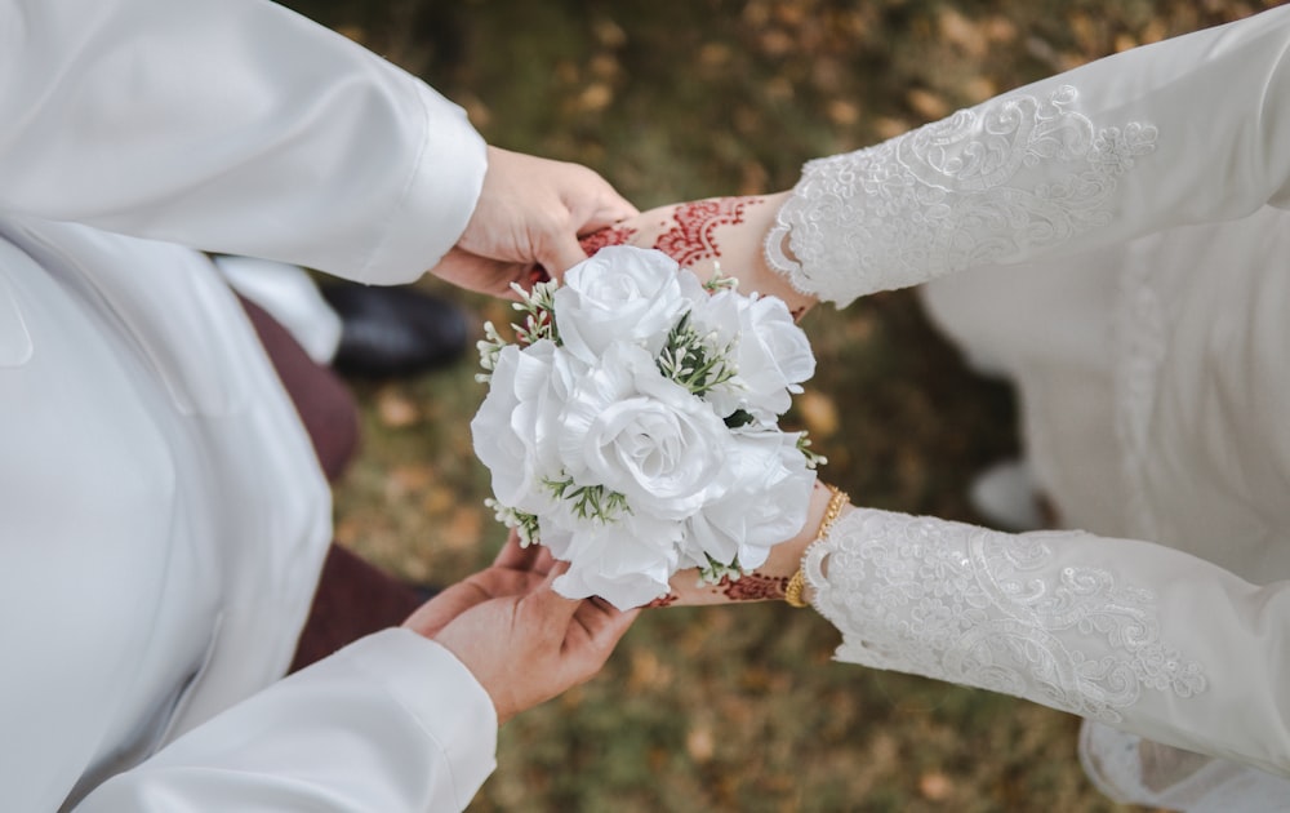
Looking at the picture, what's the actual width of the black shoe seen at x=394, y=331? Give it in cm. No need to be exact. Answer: 11 cm
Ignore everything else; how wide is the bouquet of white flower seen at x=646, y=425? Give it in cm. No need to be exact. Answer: 16 cm
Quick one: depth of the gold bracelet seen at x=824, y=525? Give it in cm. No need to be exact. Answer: 80 cm
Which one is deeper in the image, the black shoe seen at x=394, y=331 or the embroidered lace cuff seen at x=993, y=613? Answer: The black shoe
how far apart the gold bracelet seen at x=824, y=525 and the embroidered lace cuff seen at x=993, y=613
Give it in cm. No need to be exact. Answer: 11 cm
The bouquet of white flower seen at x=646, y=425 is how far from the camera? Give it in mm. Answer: 602 mm
